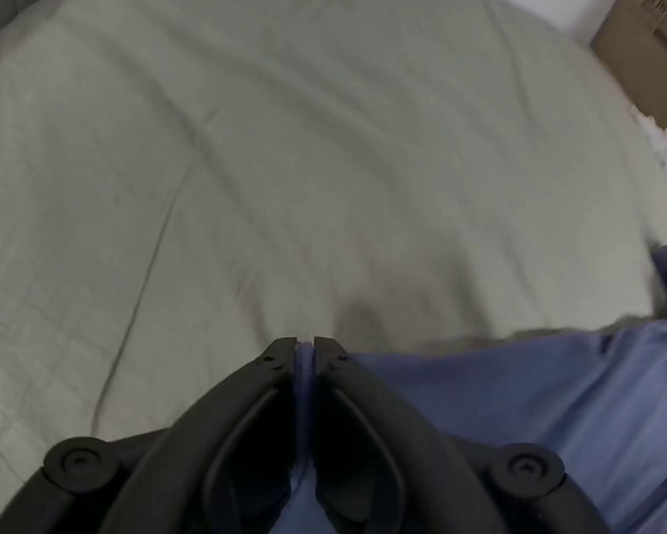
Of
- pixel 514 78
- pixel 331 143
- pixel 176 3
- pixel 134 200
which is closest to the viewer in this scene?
pixel 134 200

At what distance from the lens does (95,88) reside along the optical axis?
6.86 inches

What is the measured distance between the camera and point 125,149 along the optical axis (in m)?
0.16

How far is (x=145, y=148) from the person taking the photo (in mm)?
165

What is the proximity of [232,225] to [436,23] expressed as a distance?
389 mm

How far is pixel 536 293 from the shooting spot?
0.606ft

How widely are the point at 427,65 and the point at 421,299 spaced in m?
0.24

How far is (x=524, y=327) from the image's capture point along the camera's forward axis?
174mm

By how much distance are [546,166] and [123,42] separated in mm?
432

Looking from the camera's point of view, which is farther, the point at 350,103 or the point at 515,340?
the point at 350,103

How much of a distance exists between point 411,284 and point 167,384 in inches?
5.33

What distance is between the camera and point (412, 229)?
18.2 centimetres

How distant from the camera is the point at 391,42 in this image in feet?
0.86

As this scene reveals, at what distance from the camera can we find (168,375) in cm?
13.0

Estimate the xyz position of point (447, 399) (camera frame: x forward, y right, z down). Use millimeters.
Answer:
(153, 61, 73)

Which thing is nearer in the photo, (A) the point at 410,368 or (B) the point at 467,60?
(A) the point at 410,368

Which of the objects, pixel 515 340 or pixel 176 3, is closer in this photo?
pixel 515 340

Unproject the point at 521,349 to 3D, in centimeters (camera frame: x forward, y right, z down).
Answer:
(16.7, 11.5, 5.5)

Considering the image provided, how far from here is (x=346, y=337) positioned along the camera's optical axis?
0.15 meters

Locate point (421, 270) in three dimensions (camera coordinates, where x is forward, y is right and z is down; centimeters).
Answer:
(17.4, 5.0, 0.3)

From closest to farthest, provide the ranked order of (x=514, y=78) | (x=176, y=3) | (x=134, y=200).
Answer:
(x=134, y=200) → (x=176, y=3) → (x=514, y=78)

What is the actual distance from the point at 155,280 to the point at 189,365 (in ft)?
0.15

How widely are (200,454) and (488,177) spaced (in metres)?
0.24
